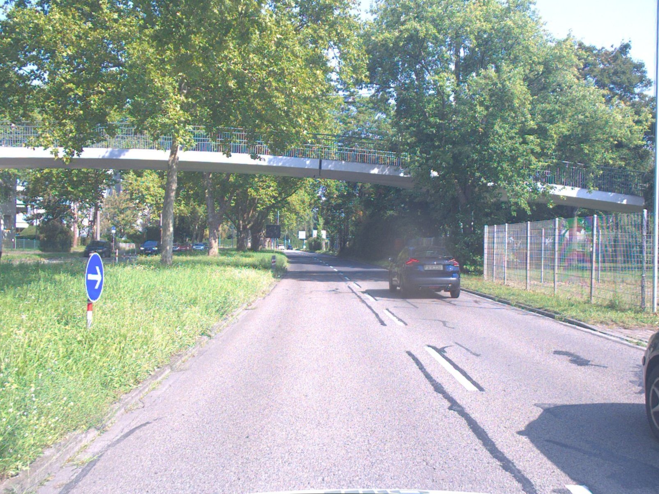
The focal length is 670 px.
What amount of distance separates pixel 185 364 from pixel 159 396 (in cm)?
161

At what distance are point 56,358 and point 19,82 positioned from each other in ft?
58.9

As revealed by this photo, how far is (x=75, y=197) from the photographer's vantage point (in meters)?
72.4

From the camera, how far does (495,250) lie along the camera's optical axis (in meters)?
25.1

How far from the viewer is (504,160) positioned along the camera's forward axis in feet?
84.9

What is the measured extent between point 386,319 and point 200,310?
13.6 feet

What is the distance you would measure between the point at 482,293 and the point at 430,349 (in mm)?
11518

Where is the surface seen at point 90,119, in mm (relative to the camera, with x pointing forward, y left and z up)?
(22430, 7995, 4070)

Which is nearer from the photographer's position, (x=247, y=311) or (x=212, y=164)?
(x=247, y=311)

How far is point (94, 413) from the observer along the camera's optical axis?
5.44 meters

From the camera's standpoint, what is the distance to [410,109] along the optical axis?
100 ft

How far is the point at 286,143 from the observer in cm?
2861

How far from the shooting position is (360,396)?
273 inches

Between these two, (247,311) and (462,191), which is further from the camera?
(462,191)

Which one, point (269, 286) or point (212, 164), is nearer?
point (269, 286)

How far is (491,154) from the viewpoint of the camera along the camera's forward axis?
2673 centimetres

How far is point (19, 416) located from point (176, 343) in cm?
449

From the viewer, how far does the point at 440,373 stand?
8.23 meters

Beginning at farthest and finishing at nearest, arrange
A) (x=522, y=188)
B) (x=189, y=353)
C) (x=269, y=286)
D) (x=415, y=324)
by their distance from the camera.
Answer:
(x=522, y=188), (x=269, y=286), (x=415, y=324), (x=189, y=353)

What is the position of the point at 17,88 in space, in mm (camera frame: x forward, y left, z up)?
(21152, 9843, 4762)

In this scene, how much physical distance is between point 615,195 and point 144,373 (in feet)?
107

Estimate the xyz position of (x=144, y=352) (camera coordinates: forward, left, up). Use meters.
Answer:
(7.86, 2.17, -1.18)

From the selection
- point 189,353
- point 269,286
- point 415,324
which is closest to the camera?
point 189,353
